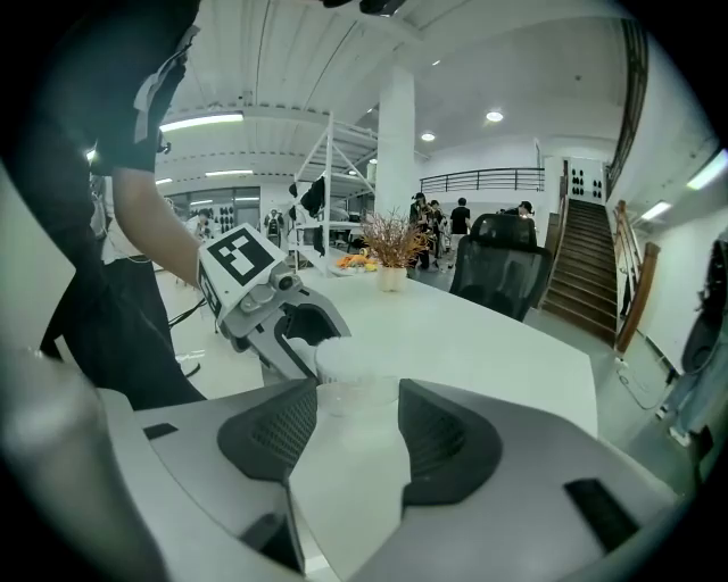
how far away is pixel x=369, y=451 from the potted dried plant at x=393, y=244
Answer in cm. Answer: about 46.5 centimetres
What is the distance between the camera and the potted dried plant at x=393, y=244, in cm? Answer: about 48.2 centimetres
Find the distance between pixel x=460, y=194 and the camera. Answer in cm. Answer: about 534.8 centimetres
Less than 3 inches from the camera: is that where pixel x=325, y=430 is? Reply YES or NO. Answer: NO
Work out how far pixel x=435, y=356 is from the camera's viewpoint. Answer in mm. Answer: about 290 millimetres
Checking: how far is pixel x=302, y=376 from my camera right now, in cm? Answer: about 15.7 centimetres
